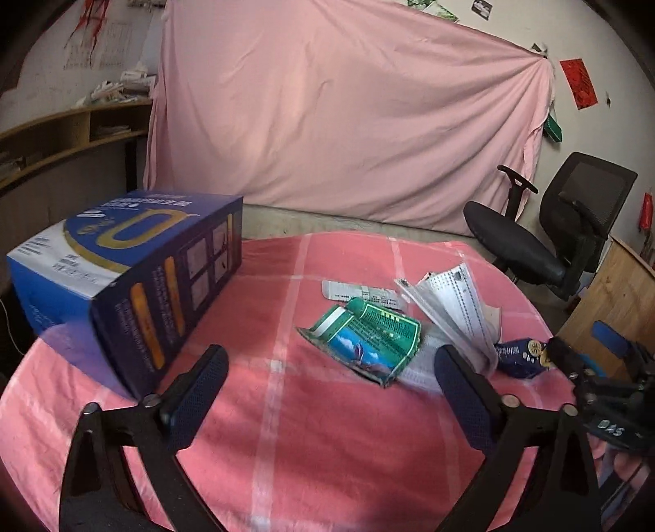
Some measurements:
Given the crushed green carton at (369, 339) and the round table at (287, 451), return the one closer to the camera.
The round table.

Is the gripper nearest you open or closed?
The gripper is open, with its two black fingers spread apart.

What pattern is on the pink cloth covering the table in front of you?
Pale stripes crossing in a check

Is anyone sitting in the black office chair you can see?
No, it's empty

